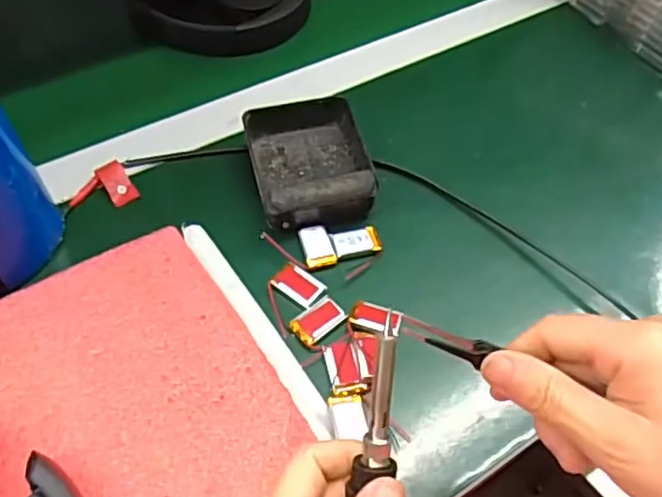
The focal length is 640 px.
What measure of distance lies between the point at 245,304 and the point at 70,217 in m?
0.135

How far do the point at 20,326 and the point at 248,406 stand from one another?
14.2 centimetres

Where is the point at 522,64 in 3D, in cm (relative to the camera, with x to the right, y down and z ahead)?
(16.9, -16.3, 55.4)

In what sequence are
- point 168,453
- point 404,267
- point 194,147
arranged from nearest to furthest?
point 168,453 < point 404,267 < point 194,147

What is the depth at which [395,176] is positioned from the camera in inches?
18.36

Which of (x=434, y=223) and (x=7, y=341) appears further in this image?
(x=434, y=223)

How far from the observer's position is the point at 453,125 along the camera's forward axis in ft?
1.659

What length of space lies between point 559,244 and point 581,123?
0.140 meters

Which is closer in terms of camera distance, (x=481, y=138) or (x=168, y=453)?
(x=168, y=453)

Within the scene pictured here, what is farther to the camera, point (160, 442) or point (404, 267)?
point (404, 267)

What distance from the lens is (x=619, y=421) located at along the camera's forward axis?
229 millimetres

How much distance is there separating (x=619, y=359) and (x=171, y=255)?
0.274m

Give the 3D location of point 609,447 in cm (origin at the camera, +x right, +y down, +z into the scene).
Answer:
(10.2, 7.3, 22.9)

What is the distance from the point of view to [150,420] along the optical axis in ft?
1.142

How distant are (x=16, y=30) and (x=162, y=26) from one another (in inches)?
6.17

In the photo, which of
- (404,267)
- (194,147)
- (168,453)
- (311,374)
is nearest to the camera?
(168,453)

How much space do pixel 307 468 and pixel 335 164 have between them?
0.806ft

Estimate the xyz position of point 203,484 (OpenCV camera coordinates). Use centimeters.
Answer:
(-6.5, 12.1, 33.0)

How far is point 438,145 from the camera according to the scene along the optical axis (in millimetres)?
491

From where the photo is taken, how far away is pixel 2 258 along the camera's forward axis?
1.239ft

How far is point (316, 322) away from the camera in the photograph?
15.26 inches

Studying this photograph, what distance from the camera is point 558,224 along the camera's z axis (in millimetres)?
456

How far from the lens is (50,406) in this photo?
1.148 feet
